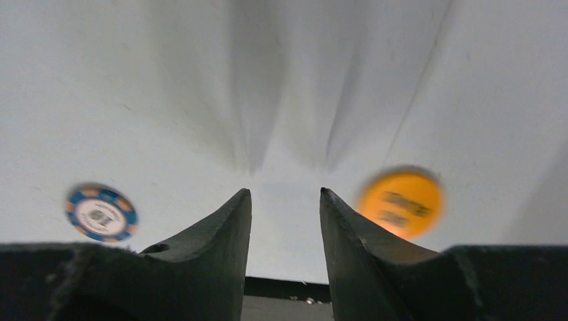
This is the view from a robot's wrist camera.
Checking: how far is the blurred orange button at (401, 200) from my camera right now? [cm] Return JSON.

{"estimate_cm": 16.7}

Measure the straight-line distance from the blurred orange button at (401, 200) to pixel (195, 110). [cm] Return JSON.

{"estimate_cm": 12.4}

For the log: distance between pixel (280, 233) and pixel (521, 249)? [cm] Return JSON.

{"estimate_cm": 15.3}

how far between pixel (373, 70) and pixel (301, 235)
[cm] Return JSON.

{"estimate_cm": 10.5}

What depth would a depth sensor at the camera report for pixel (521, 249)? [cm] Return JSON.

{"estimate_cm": 3.4}

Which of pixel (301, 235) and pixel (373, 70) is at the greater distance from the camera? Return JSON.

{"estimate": "pixel (301, 235)"}

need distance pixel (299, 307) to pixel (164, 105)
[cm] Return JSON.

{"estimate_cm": 16.9}

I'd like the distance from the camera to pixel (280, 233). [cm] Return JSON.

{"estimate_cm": 18.0}

